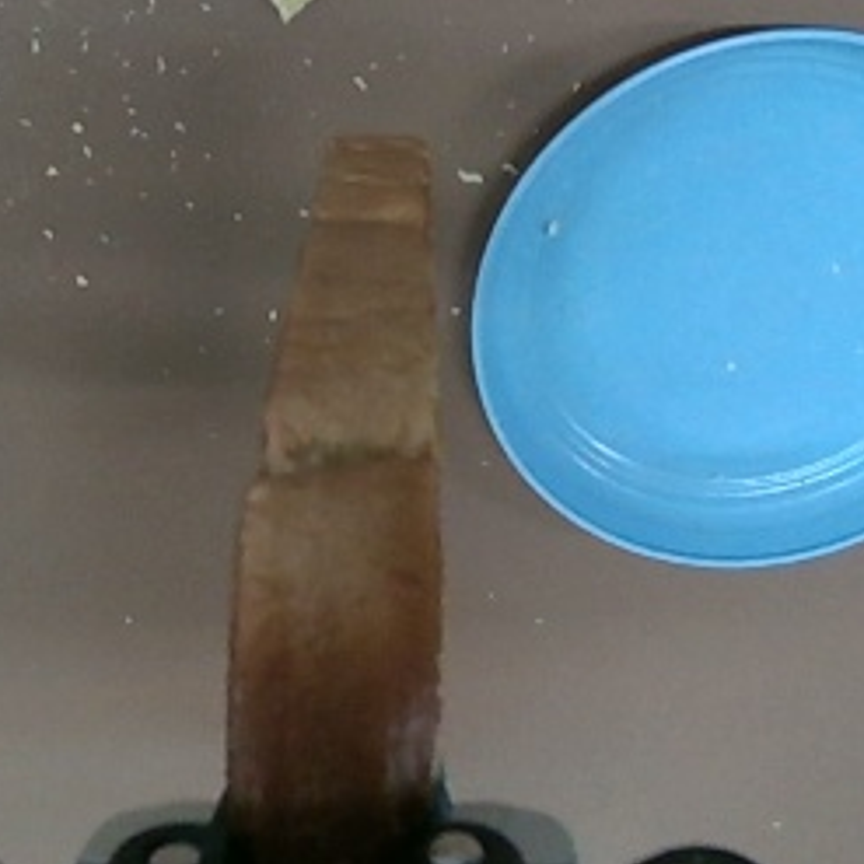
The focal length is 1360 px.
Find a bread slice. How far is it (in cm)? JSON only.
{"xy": [334, 638], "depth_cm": 11.4}
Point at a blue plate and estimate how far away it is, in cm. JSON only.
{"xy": [767, 309], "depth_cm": 46.7}
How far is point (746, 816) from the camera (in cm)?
56.7
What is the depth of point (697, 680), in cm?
53.6
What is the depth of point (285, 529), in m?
0.116
